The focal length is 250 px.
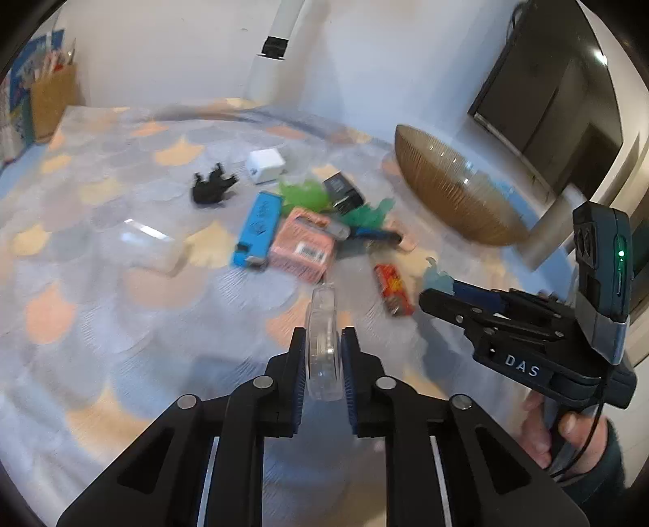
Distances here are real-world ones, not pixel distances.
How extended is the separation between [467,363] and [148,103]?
57.1 centimetres

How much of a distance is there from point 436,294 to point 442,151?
37.9cm

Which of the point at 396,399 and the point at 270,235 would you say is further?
the point at 270,235

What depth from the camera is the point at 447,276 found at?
19.8 cm

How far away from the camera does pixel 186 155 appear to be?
220mm

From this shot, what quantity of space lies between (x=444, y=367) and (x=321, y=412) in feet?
0.354

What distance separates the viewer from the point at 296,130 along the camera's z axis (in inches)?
12.01

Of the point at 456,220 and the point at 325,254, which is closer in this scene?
the point at 325,254

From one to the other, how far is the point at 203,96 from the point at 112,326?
389mm

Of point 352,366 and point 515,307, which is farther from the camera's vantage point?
point 515,307

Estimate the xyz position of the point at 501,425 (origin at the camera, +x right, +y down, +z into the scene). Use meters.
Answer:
(0.163, 0.139, 0.148)

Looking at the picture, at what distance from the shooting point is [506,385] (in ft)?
0.585

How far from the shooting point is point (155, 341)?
0.115 m

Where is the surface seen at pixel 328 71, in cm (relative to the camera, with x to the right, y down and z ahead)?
(1.2, -33.8, 32.2)

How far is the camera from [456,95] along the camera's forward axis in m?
0.372

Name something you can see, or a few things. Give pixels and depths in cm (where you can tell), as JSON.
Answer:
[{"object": "clear plastic disc", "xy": [323, 337]}, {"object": "white cube", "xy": [266, 165], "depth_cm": 21.8}, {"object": "red lighter", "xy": [392, 289], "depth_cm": 19.1}, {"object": "blue box", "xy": [258, 231], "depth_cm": 17.8}, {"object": "pink card", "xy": [302, 249], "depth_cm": 17.1}, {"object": "scallop-patterned cloth", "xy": [102, 284]}]

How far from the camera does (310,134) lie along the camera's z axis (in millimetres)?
316

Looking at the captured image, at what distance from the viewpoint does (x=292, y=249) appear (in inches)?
6.62
